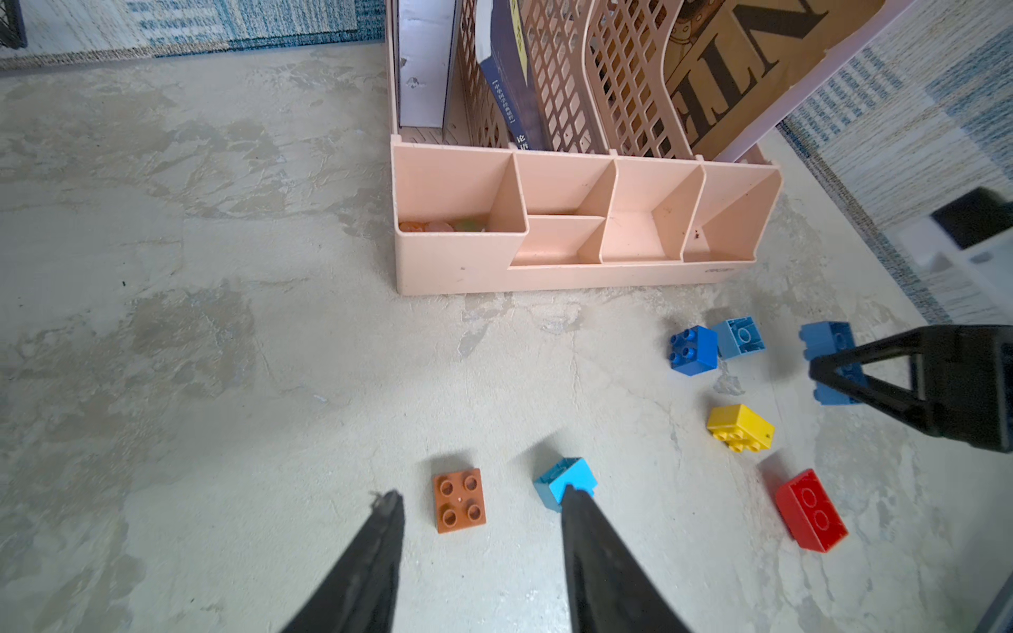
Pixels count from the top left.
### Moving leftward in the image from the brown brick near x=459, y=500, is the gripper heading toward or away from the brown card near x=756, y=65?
away from

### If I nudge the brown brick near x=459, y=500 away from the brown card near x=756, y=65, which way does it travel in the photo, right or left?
left

